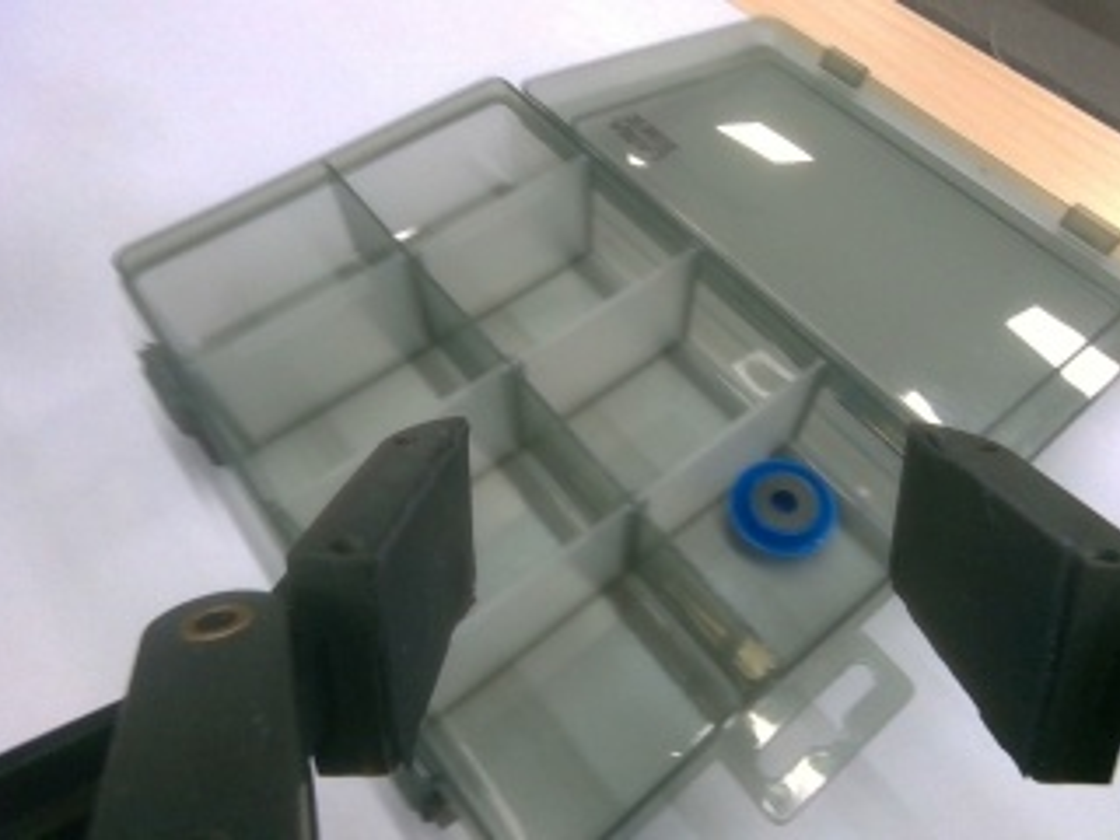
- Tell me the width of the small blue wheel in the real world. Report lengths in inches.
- The physical width of the small blue wheel comes out to 1.2 inches.
